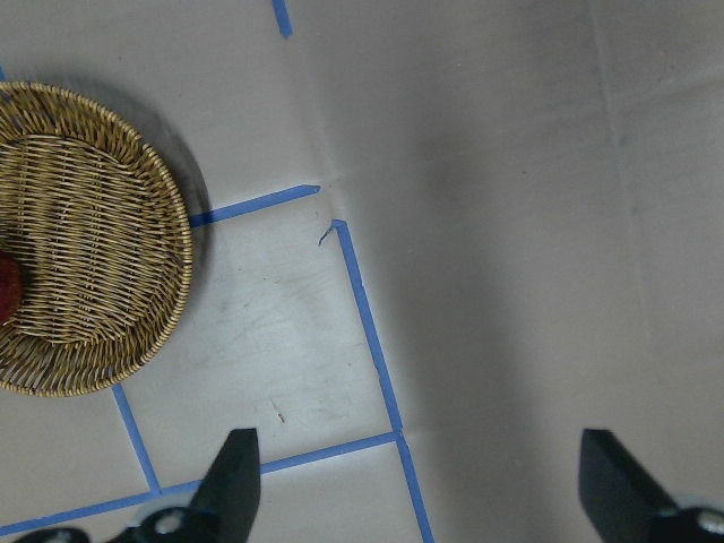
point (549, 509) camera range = 49 centimetres
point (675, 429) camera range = 48 centimetres
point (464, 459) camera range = 48 centimetres
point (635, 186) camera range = 44 centimetres
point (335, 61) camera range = 41 centimetres
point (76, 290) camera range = 44 centimetres
